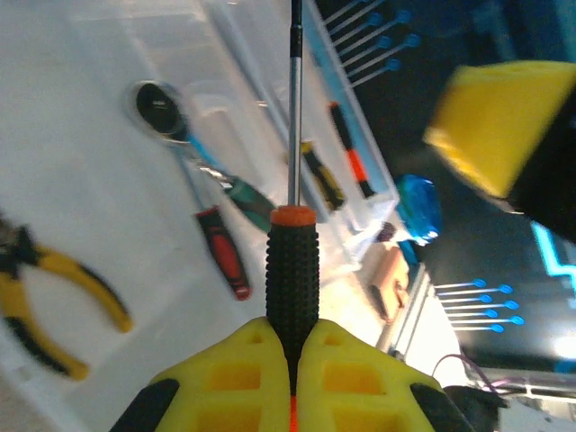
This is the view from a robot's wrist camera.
Measured in 3D, the distance from the slim screwdriver at <351, 162> to the yellow-and-black screwdriver at <320, 175> is 6 cm.
Measured from the camera, the short screwdriver at <223, 254> is 23 cm away.
In this image, the depth of point <154, 52> is roughly 26 cm.
